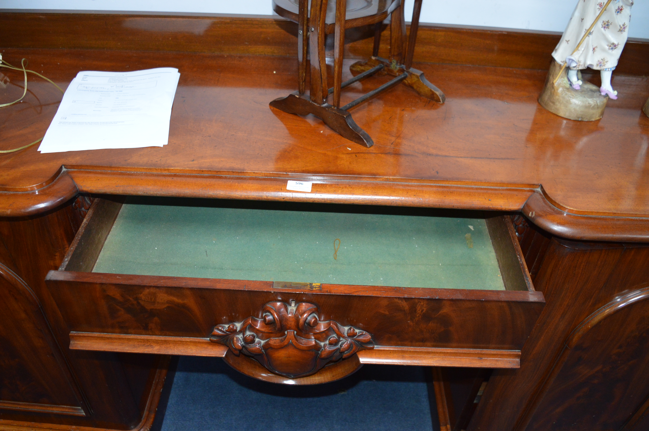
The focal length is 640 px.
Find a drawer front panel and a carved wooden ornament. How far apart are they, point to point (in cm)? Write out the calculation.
Drawer front panel: pixel (331, 302), depth ~ 94.3 cm
Carved wooden ornament: pixel (291, 338), depth ~ 97.8 cm
Difference in the image plane ~ 8.5 cm
Depth difference = 97.8 - 94.3 = 3.5 cm
Distance = sqrt(difference in the image plane**2 + depth difference**2) = sqrt(8.5**2 + 3.5**2) = 9.2 cm
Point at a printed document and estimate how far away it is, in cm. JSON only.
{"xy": [113, 111], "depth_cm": 112.0}
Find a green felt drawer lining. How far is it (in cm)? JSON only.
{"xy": [301, 246], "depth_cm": 112.2}
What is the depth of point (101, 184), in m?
0.98
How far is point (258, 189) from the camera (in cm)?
97.2
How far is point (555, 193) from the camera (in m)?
0.98
